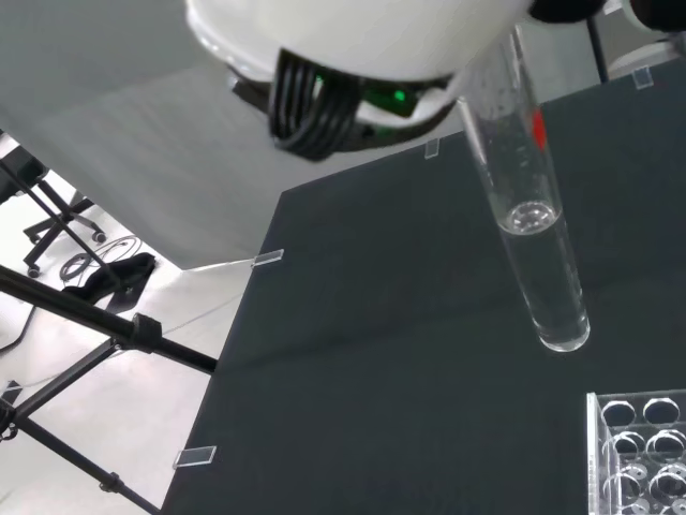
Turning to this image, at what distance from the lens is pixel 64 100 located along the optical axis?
1757 millimetres

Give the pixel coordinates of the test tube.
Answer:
[531,231]

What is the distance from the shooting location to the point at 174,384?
1955mm

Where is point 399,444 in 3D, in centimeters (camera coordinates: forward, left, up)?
(54.7, -4.4, -15.5)

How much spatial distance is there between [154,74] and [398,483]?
4.449 feet

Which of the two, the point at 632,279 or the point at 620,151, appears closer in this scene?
the point at 632,279

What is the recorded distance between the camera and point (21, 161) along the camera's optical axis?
244.5 cm

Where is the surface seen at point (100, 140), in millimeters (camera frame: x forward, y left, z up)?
(1859, 692, 334)

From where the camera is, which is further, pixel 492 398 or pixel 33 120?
pixel 33 120

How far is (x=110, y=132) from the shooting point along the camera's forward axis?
1.823 meters

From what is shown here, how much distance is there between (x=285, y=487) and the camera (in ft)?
1.875

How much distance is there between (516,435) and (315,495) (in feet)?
0.571

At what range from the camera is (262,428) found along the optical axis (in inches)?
25.03

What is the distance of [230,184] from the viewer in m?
1.881

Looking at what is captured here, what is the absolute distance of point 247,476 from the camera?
600 mm

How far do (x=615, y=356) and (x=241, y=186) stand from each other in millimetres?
1484

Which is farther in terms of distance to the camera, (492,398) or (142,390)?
(142,390)

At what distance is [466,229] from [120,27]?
45.07 inches
